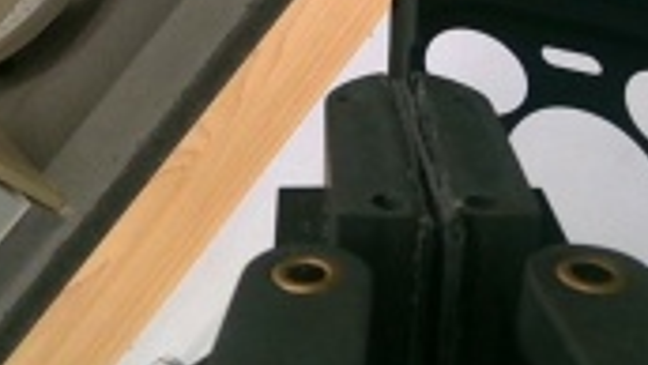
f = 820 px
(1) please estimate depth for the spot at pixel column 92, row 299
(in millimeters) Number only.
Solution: 476
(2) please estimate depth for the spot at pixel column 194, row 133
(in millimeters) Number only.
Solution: 496
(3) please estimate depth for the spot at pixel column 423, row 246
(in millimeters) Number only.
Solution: 82
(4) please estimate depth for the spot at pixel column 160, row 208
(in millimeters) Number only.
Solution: 481
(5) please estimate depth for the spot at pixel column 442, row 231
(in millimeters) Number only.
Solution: 82
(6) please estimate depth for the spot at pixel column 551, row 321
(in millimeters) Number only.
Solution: 68
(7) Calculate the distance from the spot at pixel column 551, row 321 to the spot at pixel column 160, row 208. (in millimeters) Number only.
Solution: 429
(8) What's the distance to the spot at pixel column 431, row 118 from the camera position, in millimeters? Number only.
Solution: 100
